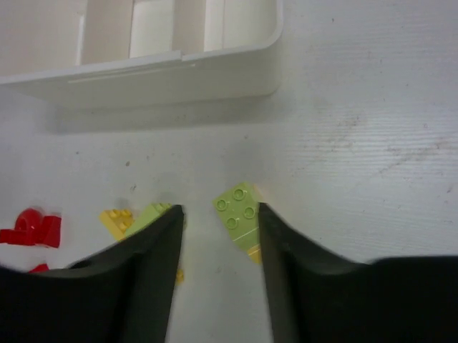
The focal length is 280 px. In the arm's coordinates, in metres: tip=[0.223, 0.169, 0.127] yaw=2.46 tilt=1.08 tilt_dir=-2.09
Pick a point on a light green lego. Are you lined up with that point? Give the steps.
Light green lego: at (237, 205)
Spot straight below the gripper: (251, 214)
Error right in the picture ~ -0.010 m
Error up in the picture ~ 0.007 m
Picture right, in the arm's axes = (cos(yaw), sin(yaw)) = (cos(2.46), sin(2.46)) = (-0.777, 0.630)
Picture up, in the arm's axes = (-sin(yaw), cos(yaw)) = (-0.630, -0.777)
Move = error right * picture right + error up * picture up = -0.010 * (-0.777, 0.630) + 0.007 * (-0.630, -0.777) = (0.003, -0.012) m
New position = tip + move = (0.223, 0.169) + (0.003, -0.012) = (0.226, 0.157) m
Distance to move = sqrt(0.003**2 + (-0.012)**2) = 0.012 m
Lined up (within 0.02 m)? 0.012 < 0.02, so yes
